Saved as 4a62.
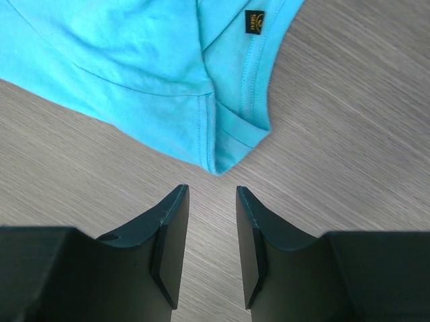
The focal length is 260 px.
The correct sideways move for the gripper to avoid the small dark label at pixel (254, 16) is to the left.
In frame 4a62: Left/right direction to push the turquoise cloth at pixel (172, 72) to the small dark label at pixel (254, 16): right.
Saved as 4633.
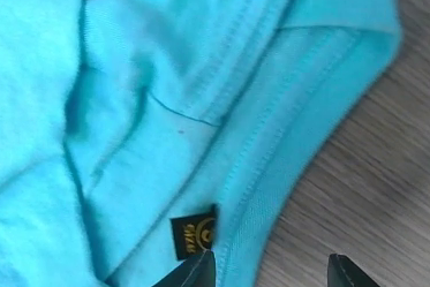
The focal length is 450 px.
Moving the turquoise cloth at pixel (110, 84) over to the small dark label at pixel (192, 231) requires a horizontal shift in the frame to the right.
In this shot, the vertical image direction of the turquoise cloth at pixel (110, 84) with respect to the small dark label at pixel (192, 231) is up.
